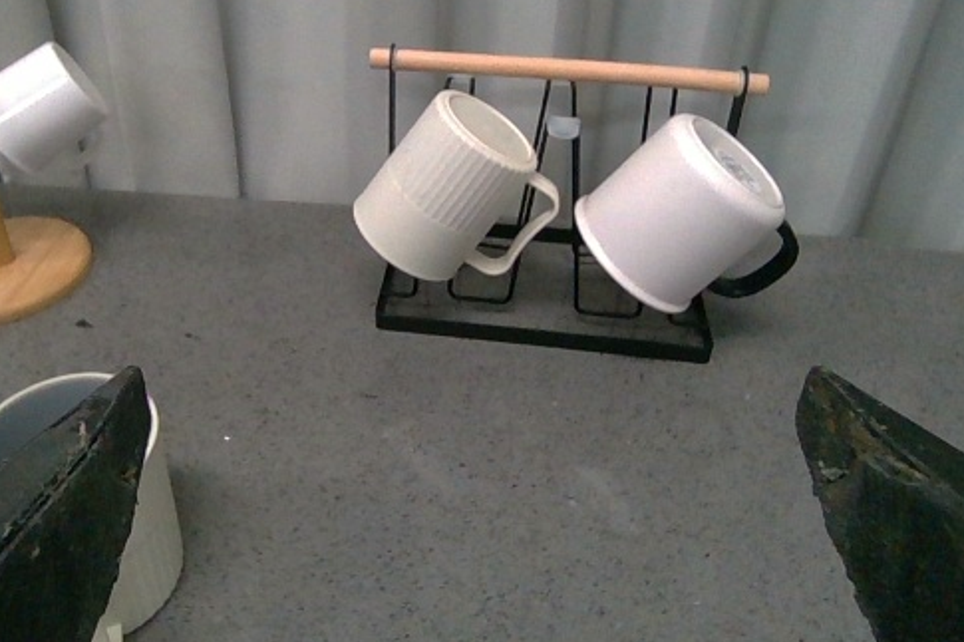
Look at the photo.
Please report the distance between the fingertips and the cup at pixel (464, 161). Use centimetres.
36.0cm
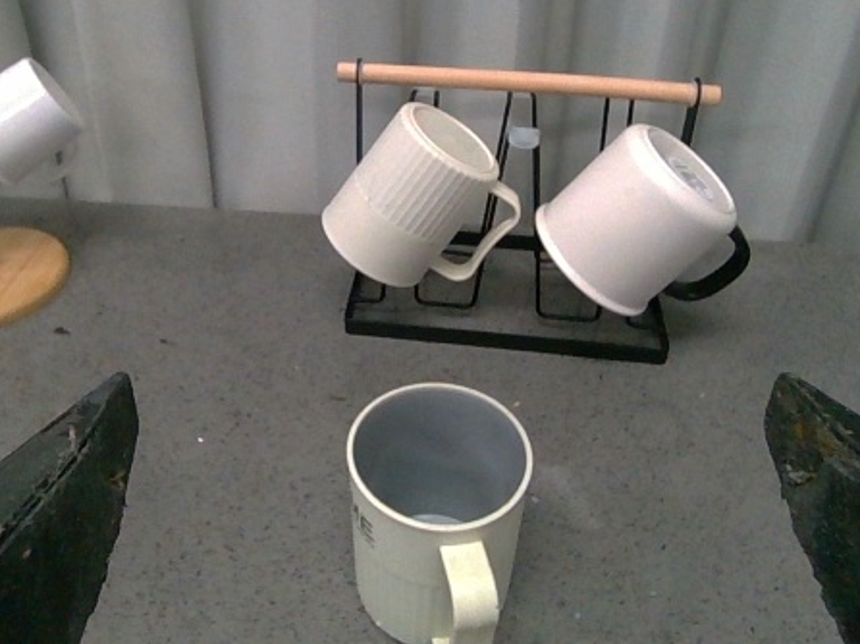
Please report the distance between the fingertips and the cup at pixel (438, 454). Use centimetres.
30.7cm
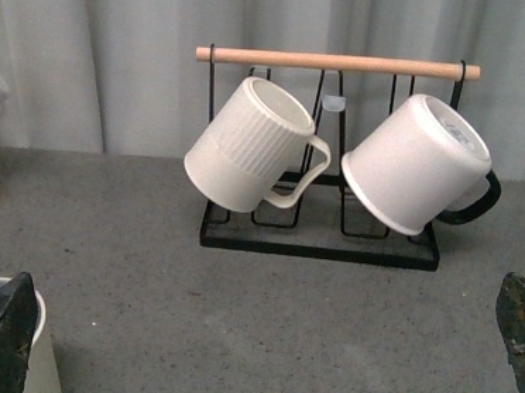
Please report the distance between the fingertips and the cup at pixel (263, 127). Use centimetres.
36.0cm
